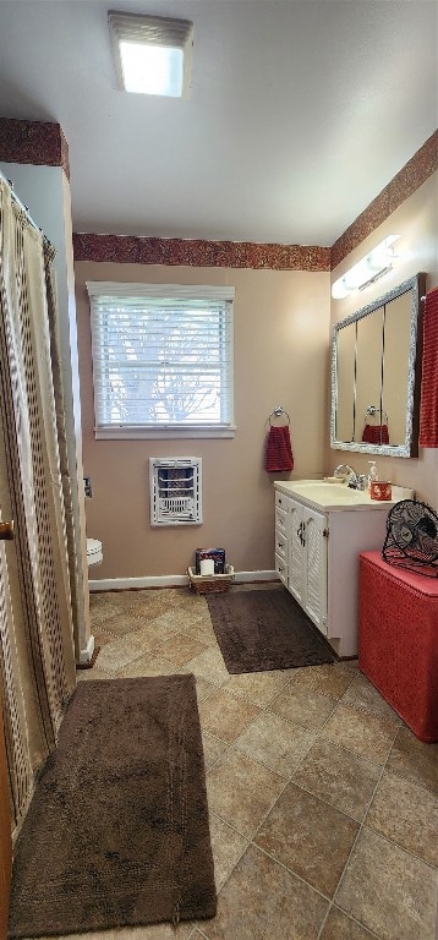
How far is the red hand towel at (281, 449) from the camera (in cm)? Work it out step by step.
Edges: (278, 425), (279, 473)
True size ≈ 36.1 cm
Size in the image = √((279 - 278)² + (473 - 425)²) = 48 px
Focal length ≈ 400 px
Depth = focal length × true size / size in the image = 400 × 36.1 / 48 = 300.8 cm
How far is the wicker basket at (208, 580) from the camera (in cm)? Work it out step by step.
Edges: (188, 579), (234, 578)
True size ≈ 34.9 cm
Size in the image = √((234 - 188)² + (579 - 578)²) = 46 px
Depth = focal length × true size / size in the image = 400 × 34.9 / 46 = 303.5 cm
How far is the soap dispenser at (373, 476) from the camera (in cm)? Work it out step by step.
Edges: (370, 464), (370, 492)
True size ≈ 16.5 cm
Size in the image = 492 - 464 = 28 px
Depth = focal length × true size / size in the image = 400 × 16.5 / 28 = 235.7 cm
